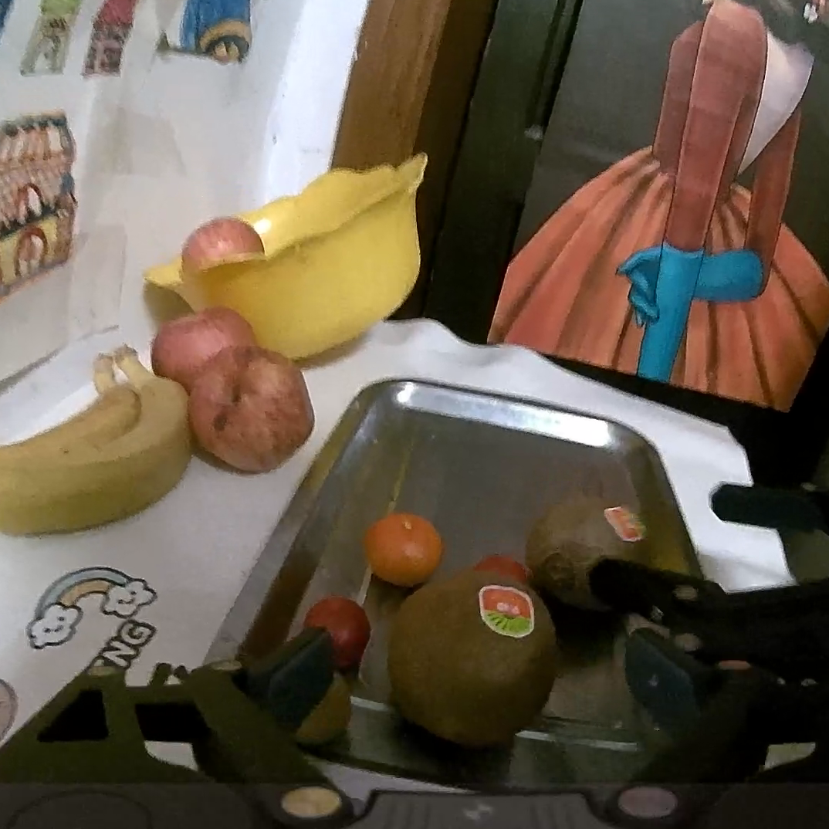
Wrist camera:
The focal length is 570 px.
How far from the camera would you say the yellow bowl is, in cm? Round it.
Answer:
32
Ignore everything else; how wide is the large brown fruit at [468, 681], in cm? Round it.
Answer:
5
Which is the more distant of the red fruit at [340, 615] and the metal tray?
Answer:
metal tray
